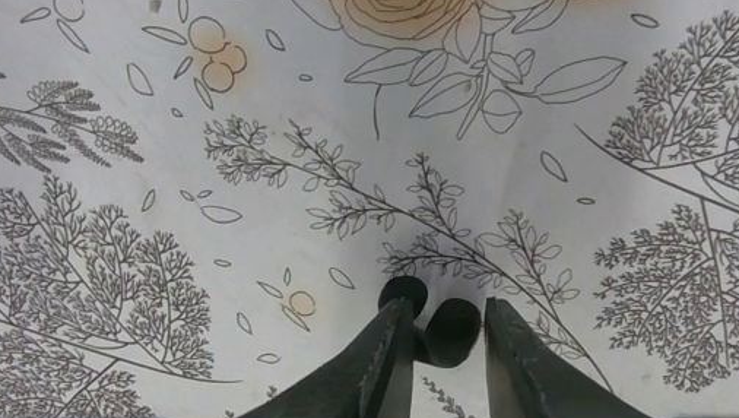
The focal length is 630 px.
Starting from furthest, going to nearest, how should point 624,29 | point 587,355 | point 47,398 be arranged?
point 47,398 > point 587,355 > point 624,29

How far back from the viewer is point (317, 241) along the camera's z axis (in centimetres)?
16.8

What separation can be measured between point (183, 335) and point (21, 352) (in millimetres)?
57

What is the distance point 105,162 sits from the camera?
178mm

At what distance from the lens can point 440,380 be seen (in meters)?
0.17

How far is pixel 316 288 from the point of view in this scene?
0.17 meters

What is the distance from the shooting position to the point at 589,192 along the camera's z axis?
14.4 cm

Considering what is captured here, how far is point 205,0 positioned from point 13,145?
0.07m

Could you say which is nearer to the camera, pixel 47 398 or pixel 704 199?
pixel 704 199

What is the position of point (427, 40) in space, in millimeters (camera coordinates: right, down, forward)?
(14, -38, 145)

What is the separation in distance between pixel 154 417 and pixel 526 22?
15.9cm

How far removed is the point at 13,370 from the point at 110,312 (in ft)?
0.15

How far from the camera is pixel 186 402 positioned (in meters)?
0.20

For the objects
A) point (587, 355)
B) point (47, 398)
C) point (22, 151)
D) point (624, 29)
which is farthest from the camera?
point (47, 398)

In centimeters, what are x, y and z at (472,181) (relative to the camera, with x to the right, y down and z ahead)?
(2.5, -0.6, 15.1)

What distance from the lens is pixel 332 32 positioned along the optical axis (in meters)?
0.15

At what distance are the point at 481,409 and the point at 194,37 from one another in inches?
4.75

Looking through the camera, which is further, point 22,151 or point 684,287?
point 22,151

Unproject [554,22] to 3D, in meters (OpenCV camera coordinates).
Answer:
(0.041, -0.041, 0.136)

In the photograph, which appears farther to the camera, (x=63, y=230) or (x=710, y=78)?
(x=63, y=230)

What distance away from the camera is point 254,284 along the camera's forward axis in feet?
0.58

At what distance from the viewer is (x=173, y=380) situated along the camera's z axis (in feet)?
0.64
